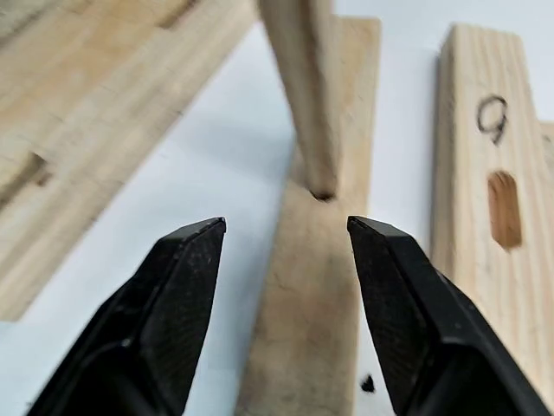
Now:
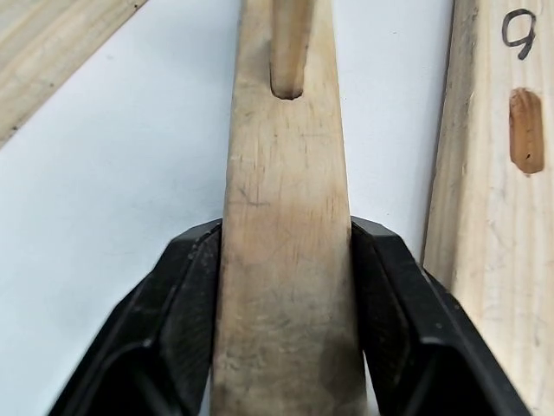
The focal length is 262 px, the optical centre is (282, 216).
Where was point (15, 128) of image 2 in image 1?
[93, 219]
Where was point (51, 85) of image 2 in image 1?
[120, 183]
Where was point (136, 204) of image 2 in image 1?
hidden
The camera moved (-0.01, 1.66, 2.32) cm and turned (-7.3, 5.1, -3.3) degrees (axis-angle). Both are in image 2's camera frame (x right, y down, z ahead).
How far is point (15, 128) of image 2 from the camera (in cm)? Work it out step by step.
Match in image 1: (93, 219)
Lens distortion: small
With the camera's turn undone = (93, 219) rotated by (7.3, -5.1, 3.3) degrees = (54, 172)
Parallax in y = 172 - 128 = 44 px
Pixels from centre = 172 - 216 = -44 px
Depth = (focal length * move down - pixels from centre * move ahead) / parallax = (262 * 1.66 - (-44) * 2.32) / 44 = (434.92 - (-102.08)) / 44 = 537 / 44 = 12.2 cm
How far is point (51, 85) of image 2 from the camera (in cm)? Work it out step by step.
Match in image 1: (120, 183)
Lens distortion: small
With the camera's turn undone = (120, 183) rotated by (7.3, -5.1, 3.3) degrees = (84, 134)
Parallax in y = 134 - 85 = 49 px
Pixels from centre = 134 - 216 = -82 px
Depth = (focal length * move down - pixels from centre * move ahead) / parallax = (262 * 1.66 - (-82) * 2.32) / 49 = (434.92 - (-190.24)) / 49 = 625.16 / 49 = 12.8 cm
